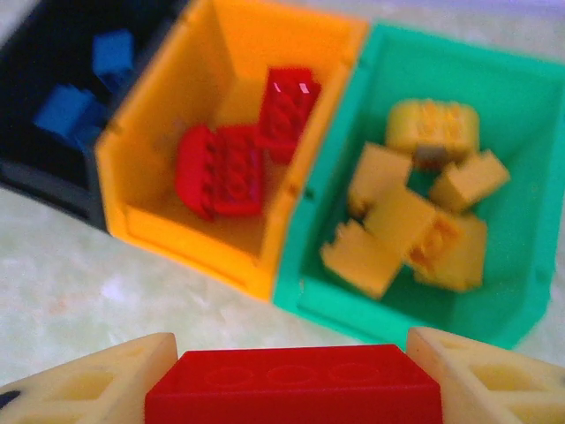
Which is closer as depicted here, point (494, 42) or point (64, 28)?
point (64, 28)

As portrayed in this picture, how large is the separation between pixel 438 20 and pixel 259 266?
0.905 feet

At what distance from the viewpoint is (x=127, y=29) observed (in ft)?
0.991

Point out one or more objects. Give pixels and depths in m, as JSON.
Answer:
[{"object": "orange bin", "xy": [190, 234], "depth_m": 0.211}, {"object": "red lego", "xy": [293, 402], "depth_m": 0.069}]

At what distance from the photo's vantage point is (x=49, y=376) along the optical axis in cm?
6.9

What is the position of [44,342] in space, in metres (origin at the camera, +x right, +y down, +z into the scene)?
(-0.173, 0.093, 0.245)

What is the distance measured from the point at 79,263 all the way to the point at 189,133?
13.2 centimetres

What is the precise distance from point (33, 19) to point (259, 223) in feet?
0.721

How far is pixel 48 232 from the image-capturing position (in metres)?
0.274

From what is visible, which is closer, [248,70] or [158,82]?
[158,82]

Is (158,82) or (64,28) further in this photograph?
(64,28)

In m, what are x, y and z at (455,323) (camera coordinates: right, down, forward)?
(0.106, 0.069, 0.212)

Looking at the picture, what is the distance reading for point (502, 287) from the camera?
173mm

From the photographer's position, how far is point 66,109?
0.884 feet

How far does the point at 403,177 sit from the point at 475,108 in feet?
0.216

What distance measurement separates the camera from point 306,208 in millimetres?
173

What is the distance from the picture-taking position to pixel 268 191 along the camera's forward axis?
0.262 m

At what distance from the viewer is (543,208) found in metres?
0.163
